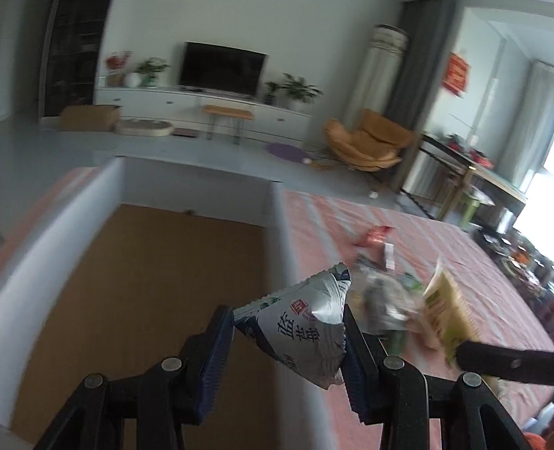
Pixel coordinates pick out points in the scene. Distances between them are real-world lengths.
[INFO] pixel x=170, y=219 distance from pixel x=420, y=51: 3.01 metres
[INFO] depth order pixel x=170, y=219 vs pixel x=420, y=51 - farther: pixel x=420, y=51
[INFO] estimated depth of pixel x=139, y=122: 2.43 metres
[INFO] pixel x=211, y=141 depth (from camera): 2.54 metres
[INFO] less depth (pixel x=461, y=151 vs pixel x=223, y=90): pixel x=461, y=151
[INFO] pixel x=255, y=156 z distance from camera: 2.43 metres
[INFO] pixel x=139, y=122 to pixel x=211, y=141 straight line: 0.84 metres
